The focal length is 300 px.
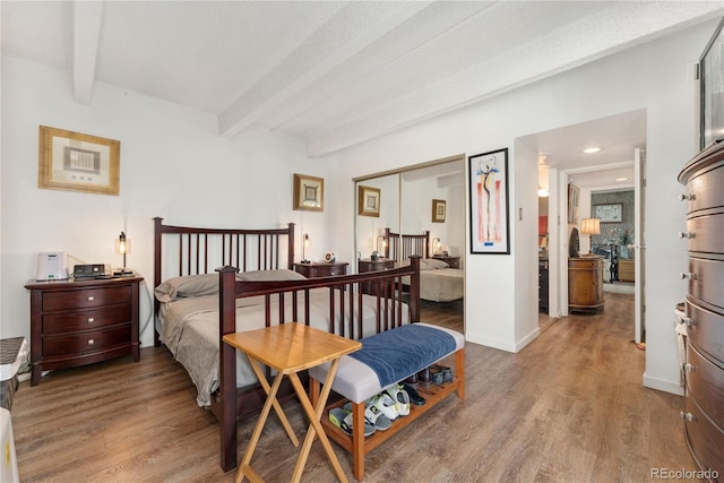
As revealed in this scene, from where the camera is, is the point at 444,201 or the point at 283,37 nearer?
the point at 283,37

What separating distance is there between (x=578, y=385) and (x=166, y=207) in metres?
4.21

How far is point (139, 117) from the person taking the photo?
10.5ft

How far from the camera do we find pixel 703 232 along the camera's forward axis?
1261mm

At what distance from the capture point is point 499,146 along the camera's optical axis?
10.2 ft

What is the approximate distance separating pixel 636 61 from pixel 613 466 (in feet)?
9.16

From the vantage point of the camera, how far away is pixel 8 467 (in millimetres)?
1054

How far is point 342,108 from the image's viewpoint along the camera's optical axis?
351 cm

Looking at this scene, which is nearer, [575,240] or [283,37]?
[283,37]

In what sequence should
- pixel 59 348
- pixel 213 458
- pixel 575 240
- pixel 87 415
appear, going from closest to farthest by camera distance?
1. pixel 213 458
2. pixel 87 415
3. pixel 59 348
4. pixel 575 240

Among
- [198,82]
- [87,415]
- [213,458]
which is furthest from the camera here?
[198,82]

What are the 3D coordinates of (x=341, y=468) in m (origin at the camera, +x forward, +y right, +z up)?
(1.38, -0.09, -1.03)

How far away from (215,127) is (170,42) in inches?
55.2

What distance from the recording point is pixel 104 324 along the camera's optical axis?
261 centimetres

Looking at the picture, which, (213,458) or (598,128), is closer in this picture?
(213,458)

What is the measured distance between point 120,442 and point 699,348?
2.87 m

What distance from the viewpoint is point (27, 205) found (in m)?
2.61

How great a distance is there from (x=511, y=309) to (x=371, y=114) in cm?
267

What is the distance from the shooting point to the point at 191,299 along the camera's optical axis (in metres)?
2.81

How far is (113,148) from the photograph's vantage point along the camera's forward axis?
3.01 meters

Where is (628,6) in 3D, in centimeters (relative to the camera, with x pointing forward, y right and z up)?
(191, 167, 148)

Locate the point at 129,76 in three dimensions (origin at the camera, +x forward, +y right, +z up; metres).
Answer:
(2.84, -2.17, 1.54)

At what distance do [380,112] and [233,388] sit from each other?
315 cm
